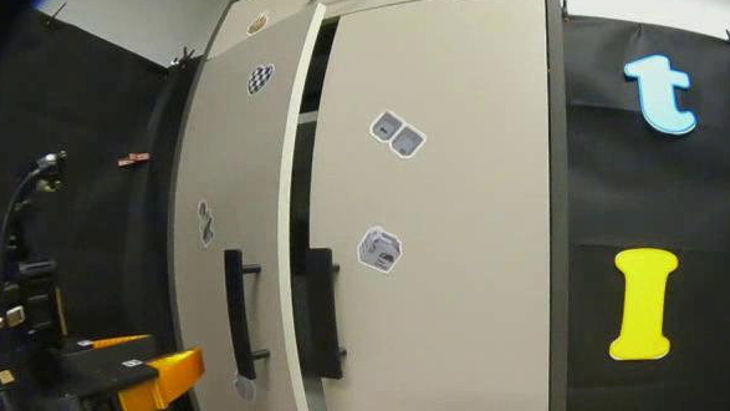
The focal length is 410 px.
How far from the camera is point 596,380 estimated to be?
0.777 metres

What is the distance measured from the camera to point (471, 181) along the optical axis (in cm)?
36.4

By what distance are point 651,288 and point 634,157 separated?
39.2cm

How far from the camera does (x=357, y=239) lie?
1.321ft

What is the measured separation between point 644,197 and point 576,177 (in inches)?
7.56

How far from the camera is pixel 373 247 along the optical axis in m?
0.395

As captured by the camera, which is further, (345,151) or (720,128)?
(720,128)

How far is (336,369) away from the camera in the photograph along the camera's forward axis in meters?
0.374

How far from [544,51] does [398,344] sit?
367 millimetres

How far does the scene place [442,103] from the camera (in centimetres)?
38.9

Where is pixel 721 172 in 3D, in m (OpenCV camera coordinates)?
(0.925, -0.152, 0.756)

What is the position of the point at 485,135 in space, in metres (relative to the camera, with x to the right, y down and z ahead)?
(0.110, -0.078, 0.366)

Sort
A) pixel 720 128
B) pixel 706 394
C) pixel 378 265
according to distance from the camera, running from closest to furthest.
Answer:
pixel 378 265, pixel 706 394, pixel 720 128

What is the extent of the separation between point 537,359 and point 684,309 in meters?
0.772

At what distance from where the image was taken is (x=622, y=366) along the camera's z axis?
0.761m

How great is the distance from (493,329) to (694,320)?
2.714 feet

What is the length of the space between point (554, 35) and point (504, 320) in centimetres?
34.0

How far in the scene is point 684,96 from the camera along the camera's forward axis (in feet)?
2.715

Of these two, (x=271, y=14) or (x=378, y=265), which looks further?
(x=271, y=14)

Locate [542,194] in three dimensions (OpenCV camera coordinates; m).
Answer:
(0.159, -0.014, 0.335)

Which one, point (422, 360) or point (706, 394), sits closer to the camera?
point (422, 360)

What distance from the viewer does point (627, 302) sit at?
0.786 metres

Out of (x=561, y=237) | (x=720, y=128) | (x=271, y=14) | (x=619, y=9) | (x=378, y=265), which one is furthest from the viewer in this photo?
(x=619, y=9)
